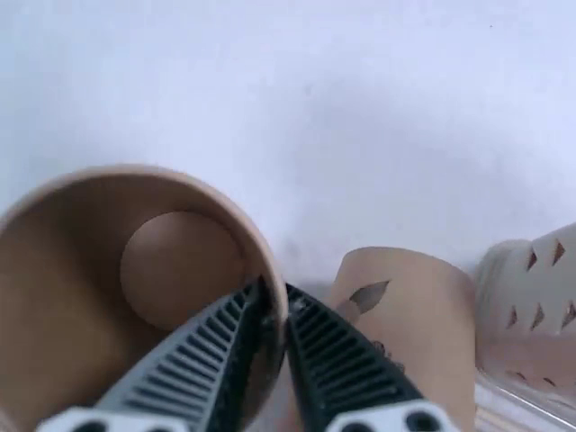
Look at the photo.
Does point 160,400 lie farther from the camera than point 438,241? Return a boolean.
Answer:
false
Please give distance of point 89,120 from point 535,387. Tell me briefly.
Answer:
It's about 22.3 cm.
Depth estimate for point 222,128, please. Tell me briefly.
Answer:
20.4 cm.
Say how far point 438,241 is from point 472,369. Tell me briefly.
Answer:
approx 7.0 cm
